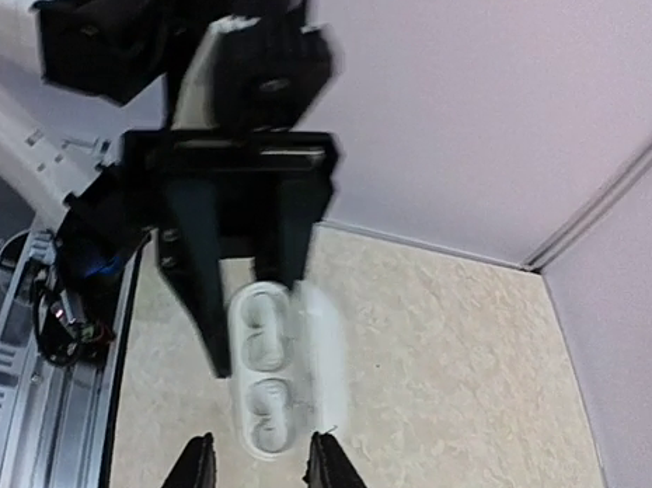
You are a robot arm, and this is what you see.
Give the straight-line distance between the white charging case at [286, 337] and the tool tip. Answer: 6.9 cm
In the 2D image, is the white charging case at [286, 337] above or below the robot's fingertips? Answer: above
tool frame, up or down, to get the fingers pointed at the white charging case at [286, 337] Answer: down
